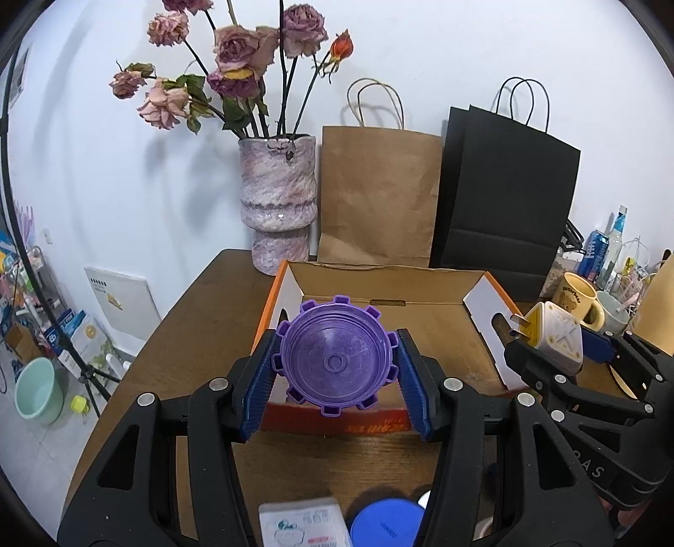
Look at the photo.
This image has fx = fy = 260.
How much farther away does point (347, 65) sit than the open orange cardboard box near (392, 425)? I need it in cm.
14.9

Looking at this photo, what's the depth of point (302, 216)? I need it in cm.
39.6

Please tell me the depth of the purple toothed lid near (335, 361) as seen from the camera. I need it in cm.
10.5

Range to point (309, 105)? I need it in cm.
39.5

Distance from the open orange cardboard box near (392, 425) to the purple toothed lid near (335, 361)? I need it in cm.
15.1

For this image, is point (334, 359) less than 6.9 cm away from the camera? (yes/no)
no

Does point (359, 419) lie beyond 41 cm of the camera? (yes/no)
no

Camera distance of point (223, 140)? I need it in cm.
43.8

